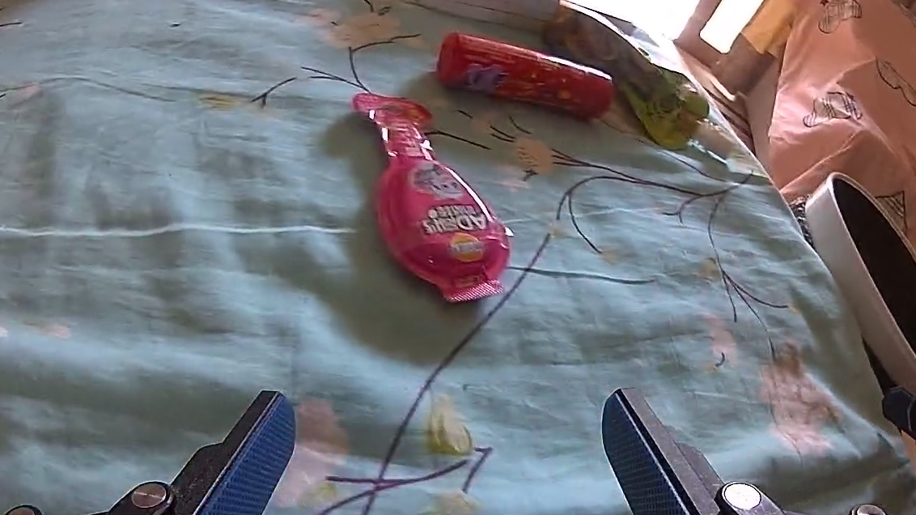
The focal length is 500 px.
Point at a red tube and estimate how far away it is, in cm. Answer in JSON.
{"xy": [523, 75], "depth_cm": 23.0}
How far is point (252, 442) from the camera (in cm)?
9.0
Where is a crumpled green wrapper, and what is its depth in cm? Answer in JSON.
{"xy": [663, 98], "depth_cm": 28.4}
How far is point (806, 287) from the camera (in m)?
0.232
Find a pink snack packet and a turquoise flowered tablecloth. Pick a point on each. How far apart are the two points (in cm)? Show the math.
Pink snack packet: at (440, 211), depth ≈ 17.0 cm
Turquoise flowered tablecloth: at (104, 219), depth ≈ 14.2 cm
Difference across the image ≈ 11.4 cm
Depth difference = 17.0 − 14.2 = 2.8 cm
Distance = √(difference across the image² + depth difference²) = √(11.4² + 2.8²) = 11.7 cm
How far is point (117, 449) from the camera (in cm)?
10.5
